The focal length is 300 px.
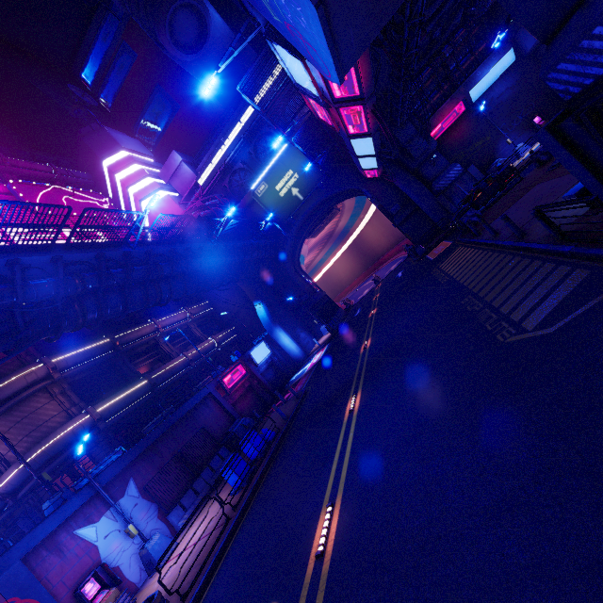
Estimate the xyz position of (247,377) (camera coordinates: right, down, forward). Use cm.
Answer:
(-459, 643, 2556)

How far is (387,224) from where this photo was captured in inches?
1829

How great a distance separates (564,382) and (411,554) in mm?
3570

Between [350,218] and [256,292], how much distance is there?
26772 millimetres

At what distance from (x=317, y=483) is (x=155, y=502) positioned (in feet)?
35.2

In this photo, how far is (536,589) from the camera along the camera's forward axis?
10.0 ft

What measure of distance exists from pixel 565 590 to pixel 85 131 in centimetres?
5539

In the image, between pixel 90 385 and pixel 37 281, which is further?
pixel 90 385

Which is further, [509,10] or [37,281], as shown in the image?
[37,281]

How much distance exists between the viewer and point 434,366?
863 cm

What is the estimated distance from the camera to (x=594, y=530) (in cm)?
308

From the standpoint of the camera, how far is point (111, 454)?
15547 millimetres

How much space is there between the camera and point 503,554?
353cm

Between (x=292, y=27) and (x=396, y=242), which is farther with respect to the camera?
(x=396, y=242)

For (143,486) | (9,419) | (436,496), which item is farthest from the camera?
(9,419)

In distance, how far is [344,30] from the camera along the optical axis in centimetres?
674

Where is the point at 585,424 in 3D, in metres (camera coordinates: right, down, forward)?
(3.78, 1.64, 4.01)

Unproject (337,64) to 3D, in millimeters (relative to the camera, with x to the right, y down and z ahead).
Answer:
(900, -5882, 7484)

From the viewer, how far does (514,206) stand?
1537cm

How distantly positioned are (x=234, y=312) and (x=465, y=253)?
28.6 metres

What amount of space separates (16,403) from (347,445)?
22.1 m

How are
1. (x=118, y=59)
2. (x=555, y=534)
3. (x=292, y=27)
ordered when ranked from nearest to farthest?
(x=555, y=534)
(x=292, y=27)
(x=118, y=59)

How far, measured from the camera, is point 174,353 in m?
29.9
